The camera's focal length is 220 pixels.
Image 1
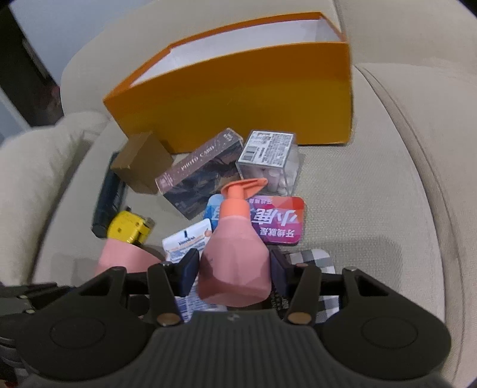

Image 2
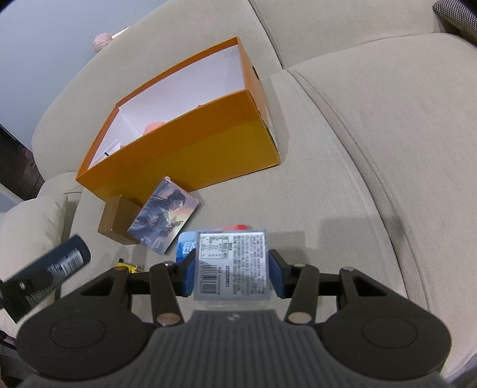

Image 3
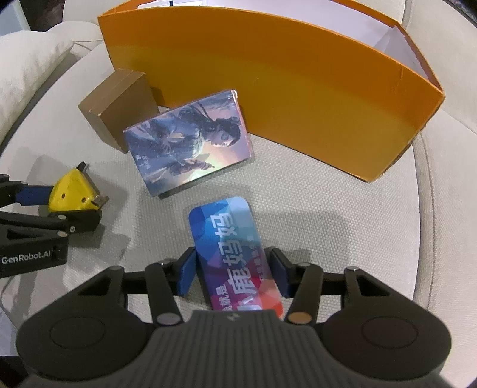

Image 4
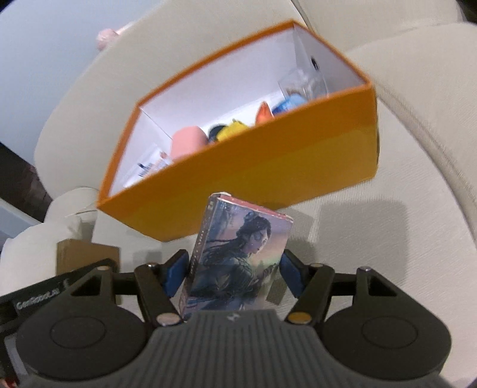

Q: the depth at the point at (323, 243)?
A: Looks like 20.7 cm.
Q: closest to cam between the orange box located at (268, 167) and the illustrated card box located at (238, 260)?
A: The illustrated card box is nearer.
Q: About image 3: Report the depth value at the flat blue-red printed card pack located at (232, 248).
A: Somewhere near 13.0 cm.
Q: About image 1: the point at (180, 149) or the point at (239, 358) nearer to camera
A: The point at (239, 358) is closest.
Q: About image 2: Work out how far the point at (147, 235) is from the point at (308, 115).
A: I get 29.4 cm.
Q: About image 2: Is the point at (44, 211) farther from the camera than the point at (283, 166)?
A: Yes
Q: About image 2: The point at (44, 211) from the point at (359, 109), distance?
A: Straight line: 74.7 cm.
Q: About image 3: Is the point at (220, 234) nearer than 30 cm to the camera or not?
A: Yes
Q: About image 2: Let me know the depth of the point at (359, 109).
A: I'd say 27.7 cm.
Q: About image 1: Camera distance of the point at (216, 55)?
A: It's 35.4 cm away.
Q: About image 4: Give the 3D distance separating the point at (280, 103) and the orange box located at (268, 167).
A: Approximately 13.2 cm.
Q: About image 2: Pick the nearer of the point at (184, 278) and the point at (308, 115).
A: The point at (184, 278) is closer to the camera.
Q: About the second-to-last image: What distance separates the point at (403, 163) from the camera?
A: Roughly 20.9 cm from the viewpoint.
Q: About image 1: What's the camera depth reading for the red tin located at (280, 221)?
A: The camera is 18.5 cm from the red tin located at (280, 221).
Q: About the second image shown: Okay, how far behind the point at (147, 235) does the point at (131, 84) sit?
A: Estimated 22.1 cm.
